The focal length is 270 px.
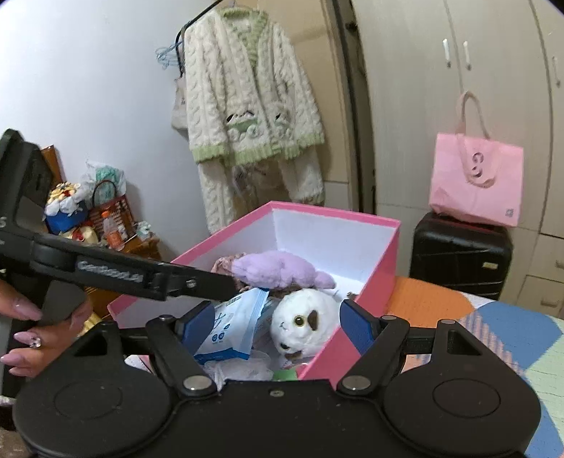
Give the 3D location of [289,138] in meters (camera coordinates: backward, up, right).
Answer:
(-1.060, 0.371, 0.031)

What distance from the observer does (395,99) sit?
823 millimetres

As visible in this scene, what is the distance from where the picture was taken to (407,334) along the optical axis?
0.277ft

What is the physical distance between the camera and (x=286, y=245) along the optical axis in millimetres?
442

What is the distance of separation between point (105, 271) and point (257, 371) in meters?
0.17

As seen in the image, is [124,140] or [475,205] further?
[124,140]

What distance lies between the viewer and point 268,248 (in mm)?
434

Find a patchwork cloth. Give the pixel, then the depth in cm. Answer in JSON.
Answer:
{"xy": [497, 326], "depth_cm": 24.9}

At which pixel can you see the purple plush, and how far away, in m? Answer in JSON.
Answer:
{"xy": [277, 269], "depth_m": 0.277}

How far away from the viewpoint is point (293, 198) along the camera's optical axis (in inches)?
50.73

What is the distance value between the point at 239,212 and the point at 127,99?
901 millimetres

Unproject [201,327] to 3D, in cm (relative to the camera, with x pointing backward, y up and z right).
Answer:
(-10.7, -4.2, -3.5)

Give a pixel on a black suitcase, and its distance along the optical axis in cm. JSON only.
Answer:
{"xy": [460, 254], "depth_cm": 68.9}

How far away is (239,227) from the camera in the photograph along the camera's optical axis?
1.219ft

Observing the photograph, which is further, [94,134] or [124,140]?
[124,140]

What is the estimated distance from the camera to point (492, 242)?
2.079 ft

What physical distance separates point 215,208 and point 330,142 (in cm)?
59.9

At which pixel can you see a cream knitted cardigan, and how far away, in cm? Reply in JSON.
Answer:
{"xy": [245, 114], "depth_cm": 89.3}

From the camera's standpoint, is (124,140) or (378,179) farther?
(124,140)

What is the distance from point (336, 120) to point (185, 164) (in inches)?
34.03

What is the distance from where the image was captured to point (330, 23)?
0.91 m
